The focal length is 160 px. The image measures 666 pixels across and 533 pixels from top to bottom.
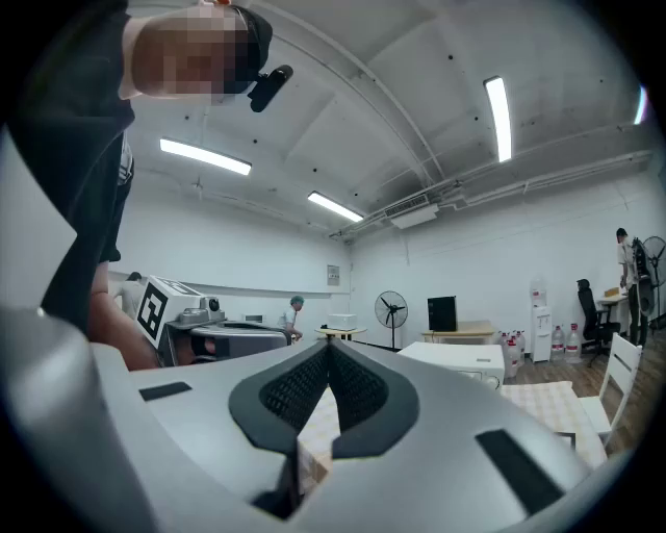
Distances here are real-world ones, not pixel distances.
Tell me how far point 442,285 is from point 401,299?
36.31 inches

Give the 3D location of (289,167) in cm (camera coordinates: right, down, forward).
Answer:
(-76.6, -165.2, 232.2)

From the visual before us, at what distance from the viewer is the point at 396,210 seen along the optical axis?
2.86 metres

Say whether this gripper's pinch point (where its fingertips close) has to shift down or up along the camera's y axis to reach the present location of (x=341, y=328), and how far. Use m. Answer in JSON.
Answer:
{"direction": "down", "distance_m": 1.024}

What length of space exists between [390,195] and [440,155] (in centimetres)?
128.7

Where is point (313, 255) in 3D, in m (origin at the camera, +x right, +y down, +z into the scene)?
(-0.564, -0.258, 4.021)

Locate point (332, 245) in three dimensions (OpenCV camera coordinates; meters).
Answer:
(-0.088, -0.589, 4.493)

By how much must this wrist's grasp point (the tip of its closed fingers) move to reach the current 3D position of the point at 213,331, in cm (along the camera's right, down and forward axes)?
(-11.1, 1.1, 1.7)

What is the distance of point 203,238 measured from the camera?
2422mm

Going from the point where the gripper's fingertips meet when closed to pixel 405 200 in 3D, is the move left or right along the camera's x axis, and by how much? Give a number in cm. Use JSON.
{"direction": "right", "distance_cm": 125.4}

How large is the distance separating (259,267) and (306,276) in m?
1.14

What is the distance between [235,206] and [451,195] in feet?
13.99

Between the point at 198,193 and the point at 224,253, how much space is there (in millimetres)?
1312

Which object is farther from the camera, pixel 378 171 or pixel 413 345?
pixel 378 171

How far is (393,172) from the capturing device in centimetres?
253.2

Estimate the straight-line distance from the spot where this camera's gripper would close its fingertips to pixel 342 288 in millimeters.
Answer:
4405

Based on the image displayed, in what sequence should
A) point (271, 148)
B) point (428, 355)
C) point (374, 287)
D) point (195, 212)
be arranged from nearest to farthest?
point (428, 355)
point (271, 148)
point (195, 212)
point (374, 287)

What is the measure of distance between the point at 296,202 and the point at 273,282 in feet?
5.92

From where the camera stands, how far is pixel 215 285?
247.8cm

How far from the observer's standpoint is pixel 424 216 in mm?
2849

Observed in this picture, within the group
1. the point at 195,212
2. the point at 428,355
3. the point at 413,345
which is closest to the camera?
the point at 428,355

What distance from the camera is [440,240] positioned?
116.21 inches

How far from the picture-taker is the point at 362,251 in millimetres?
4504

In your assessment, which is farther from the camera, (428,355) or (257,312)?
(257,312)

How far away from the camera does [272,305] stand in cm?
314.7

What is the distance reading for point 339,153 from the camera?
2169mm

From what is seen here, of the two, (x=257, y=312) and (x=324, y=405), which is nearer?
(x=324, y=405)
